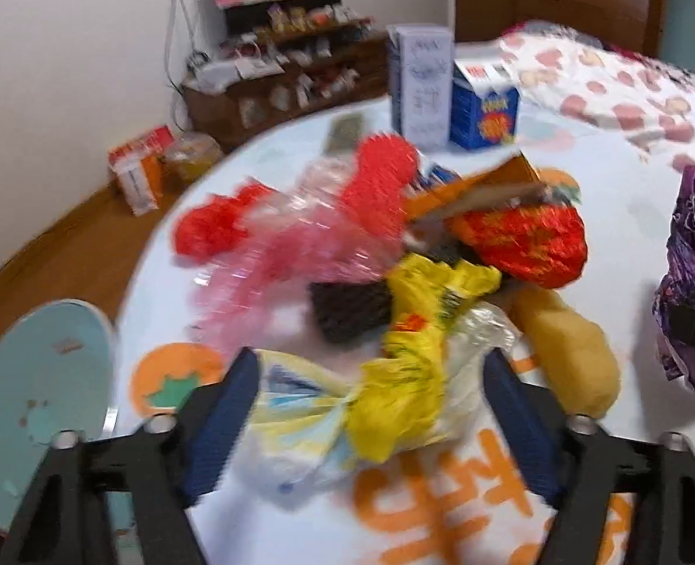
### what depth is the spot at x=346, y=560 at
Measure in centimetres.
12.0

### Now determine: the spot at x=386, y=558 or the spot at x=521, y=270, which is farther from the camera?
spot at x=521, y=270

### Out of the spot at x=238, y=156 and the spot at x=456, y=346, which one is the farther away?
spot at x=238, y=156

### Find the depth of the spot at x=292, y=423. Measure in centimetres.
14.9

### What is the direct line distance between the spot at x=346, y=560 and the spot at x=456, y=346, in centimetres?
10.9

### Estimate the distance between the camera and the spot at x=417, y=549. Measure in centimetres.
12.0

